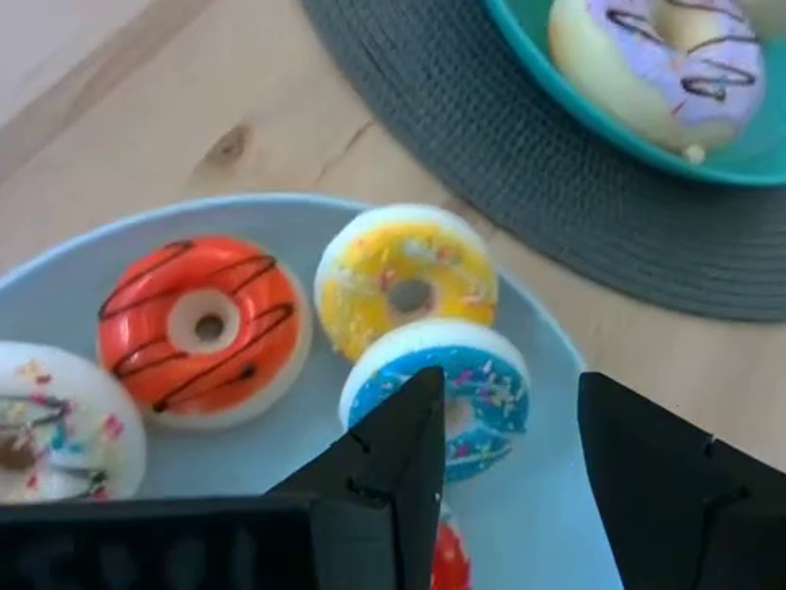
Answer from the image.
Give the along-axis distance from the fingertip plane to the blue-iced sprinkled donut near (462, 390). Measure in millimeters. 14 mm more.
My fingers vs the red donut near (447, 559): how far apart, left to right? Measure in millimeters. My estimate is 16 mm to the left.
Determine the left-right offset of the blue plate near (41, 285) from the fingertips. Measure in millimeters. Close to 115 mm to the left.
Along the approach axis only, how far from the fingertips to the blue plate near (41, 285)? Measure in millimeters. About 24 mm along the axis.
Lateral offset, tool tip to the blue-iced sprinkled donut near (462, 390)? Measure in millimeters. 12 mm to the left or so.
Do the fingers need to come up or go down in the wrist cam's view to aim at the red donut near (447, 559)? Shift down, then it points at the red donut near (447, 559).
